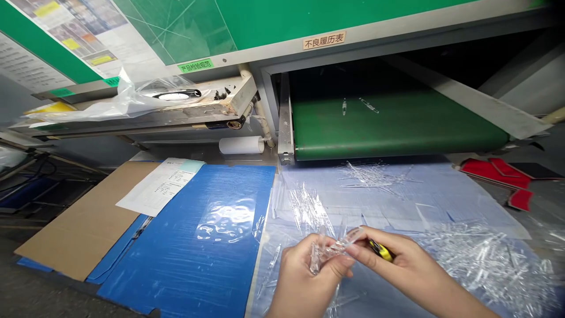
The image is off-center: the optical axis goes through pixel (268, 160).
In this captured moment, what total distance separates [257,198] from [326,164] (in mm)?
271

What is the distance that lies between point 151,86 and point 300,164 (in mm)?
516

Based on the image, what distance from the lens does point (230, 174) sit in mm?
525

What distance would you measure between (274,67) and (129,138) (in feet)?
2.738

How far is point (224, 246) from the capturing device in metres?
0.354

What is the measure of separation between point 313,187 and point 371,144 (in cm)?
21.1

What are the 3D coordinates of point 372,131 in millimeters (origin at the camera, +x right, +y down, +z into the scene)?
(262, -97, 350)

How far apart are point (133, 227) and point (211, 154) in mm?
408

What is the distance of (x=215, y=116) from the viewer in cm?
27.3

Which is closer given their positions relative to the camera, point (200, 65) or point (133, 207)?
point (200, 65)

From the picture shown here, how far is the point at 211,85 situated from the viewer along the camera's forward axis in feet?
1.246

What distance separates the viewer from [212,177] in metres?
0.531

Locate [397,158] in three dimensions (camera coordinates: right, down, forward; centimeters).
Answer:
(40.1, -1.0, 43.3)

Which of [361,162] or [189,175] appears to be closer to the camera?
[361,162]

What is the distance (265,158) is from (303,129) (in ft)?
0.718

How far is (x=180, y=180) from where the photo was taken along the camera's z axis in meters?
0.552

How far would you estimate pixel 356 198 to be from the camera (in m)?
0.373

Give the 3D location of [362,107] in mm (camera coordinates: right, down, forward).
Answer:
(286, -215, 424)

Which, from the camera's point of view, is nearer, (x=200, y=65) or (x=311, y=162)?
(x=200, y=65)

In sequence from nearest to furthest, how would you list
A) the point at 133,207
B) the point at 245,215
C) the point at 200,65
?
the point at 200,65 < the point at 245,215 < the point at 133,207

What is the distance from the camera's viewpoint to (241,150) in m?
0.546

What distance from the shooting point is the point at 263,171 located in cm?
50.4

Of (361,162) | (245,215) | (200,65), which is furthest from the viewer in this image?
(361,162)
